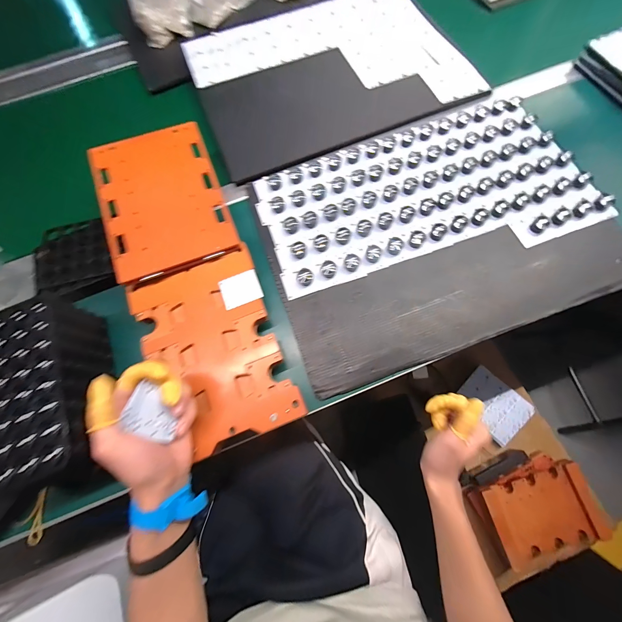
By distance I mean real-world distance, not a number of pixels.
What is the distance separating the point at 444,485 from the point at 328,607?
219mm

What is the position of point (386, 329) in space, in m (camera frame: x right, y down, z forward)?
(0.101, 0.025, 0.374)

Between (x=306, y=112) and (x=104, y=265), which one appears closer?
(x=104, y=265)

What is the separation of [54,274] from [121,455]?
31.0 cm

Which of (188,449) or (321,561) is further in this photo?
(321,561)

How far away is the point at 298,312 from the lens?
383 millimetres

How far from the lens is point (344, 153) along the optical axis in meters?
0.452

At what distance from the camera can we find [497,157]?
439 millimetres

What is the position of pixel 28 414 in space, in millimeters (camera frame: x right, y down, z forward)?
(-283, 103, 279)

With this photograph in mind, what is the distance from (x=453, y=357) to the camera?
912 millimetres

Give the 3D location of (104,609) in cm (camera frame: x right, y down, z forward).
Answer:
(-28.9, 41.7, 38.9)

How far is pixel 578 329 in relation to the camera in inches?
37.37

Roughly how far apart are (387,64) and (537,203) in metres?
0.373

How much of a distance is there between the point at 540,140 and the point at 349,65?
358mm

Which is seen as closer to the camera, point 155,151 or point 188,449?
point 188,449

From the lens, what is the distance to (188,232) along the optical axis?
0.385 metres

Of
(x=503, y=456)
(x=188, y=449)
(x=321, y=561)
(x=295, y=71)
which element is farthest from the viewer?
(x=503, y=456)

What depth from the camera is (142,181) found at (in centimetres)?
40.3

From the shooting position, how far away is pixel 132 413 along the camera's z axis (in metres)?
0.261

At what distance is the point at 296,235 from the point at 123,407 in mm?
303

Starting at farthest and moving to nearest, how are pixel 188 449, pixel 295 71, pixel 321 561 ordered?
pixel 295 71 → pixel 321 561 → pixel 188 449

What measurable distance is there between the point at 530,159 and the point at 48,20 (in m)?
1.688

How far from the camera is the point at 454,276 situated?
39.1cm
